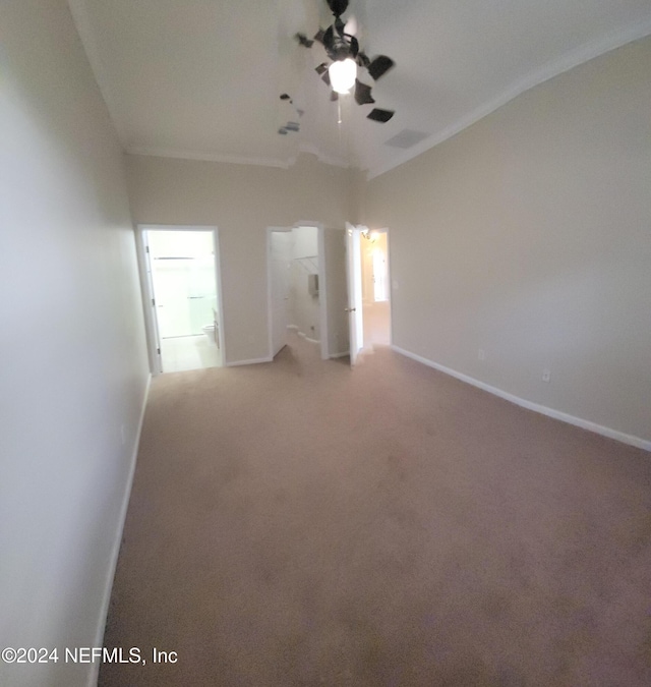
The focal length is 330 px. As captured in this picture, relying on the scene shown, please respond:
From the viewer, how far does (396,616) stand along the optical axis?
1.35m

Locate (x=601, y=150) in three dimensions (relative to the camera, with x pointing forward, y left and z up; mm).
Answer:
(2471, -2052, 1436)

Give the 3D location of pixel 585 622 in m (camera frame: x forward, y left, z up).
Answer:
(1.31, -1.02, -1.10)

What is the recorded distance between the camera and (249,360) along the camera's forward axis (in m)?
5.12

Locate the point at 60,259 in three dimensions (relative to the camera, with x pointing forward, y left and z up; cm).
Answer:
(132, 105, 33)

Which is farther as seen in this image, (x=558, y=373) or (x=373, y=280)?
(x=373, y=280)

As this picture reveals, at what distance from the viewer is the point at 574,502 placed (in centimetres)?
197

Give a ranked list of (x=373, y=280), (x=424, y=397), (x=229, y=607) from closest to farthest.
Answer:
(x=229, y=607), (x=424, y=397), (x=373, y=280)

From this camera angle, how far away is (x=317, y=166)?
198 inches

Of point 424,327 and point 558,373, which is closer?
point 558,373

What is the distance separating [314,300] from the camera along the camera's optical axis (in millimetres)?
6418

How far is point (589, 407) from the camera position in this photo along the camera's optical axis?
2789 millimetres

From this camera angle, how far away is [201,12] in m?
2.09

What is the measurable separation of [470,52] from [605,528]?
3305mm

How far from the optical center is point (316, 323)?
6453 mm

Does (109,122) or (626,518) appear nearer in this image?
(626,518)

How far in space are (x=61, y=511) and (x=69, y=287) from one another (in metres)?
0.87

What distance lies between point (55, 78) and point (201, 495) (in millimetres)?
2284

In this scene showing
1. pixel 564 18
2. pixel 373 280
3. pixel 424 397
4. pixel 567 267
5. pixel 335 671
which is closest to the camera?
pixel 335 671

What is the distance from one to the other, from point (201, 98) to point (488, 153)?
2834 mm

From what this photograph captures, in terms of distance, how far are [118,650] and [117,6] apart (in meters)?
3.35

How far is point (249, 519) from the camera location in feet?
6.27

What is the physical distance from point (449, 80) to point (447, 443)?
3103 mm
